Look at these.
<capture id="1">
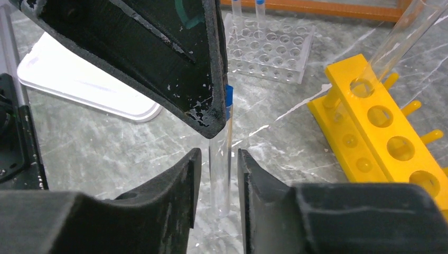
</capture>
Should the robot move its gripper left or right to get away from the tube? left
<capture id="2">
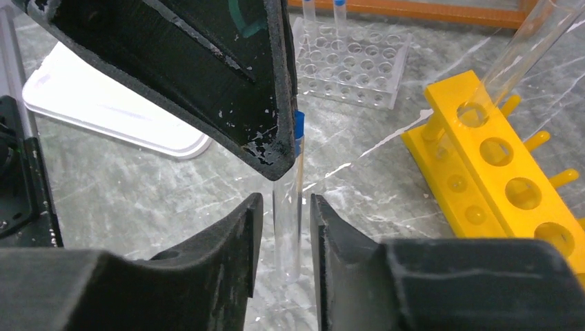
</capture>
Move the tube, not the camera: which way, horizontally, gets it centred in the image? left
